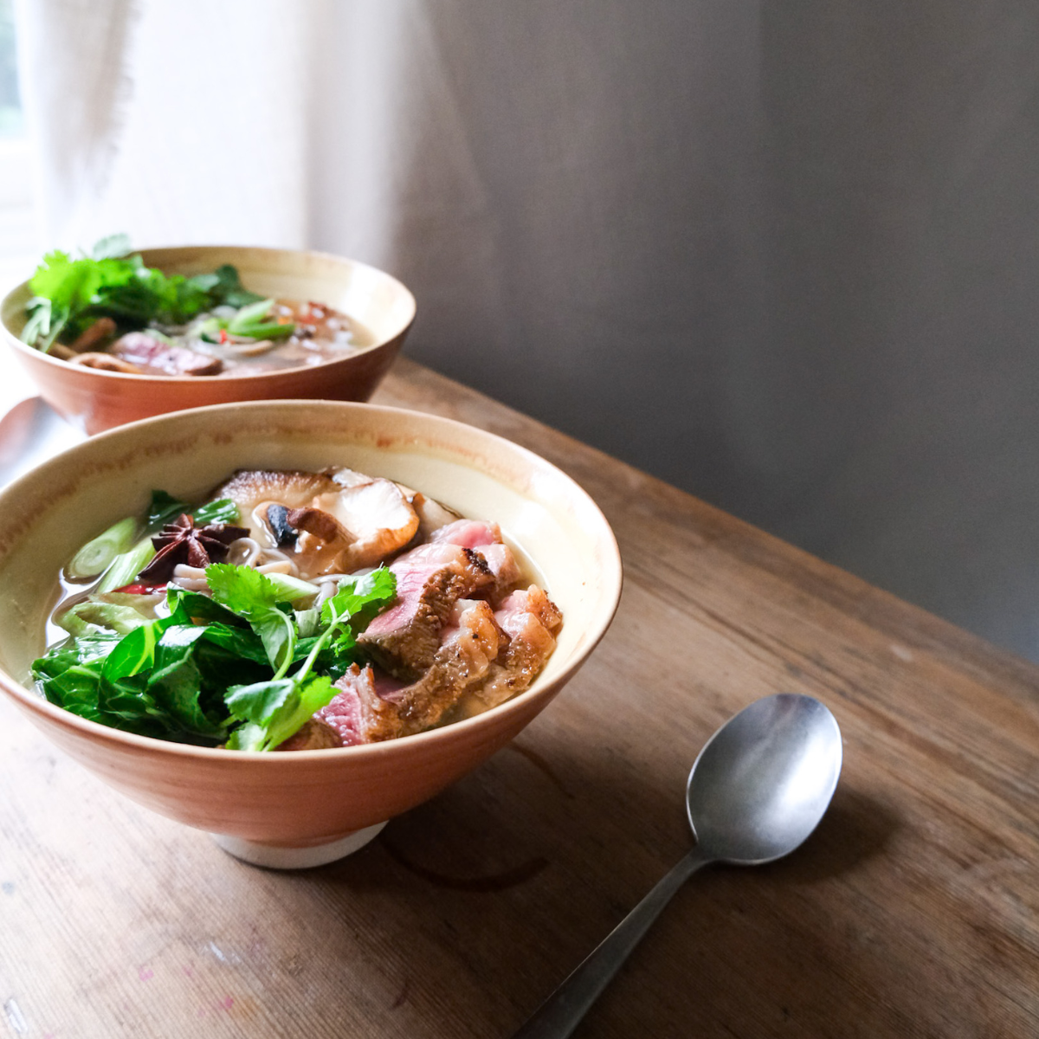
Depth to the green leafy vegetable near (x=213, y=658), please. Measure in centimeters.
I'd say 35.3 cm.
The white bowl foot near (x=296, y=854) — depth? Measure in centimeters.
It's about 37.7 cm away.
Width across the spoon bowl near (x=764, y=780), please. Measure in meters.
It measures about 0.040 m.
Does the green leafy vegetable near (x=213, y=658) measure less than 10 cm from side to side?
yes
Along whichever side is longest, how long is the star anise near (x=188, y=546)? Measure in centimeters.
Somewhere around 3.4 cm.
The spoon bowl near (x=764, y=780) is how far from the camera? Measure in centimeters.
The depth is 41.2 cm.
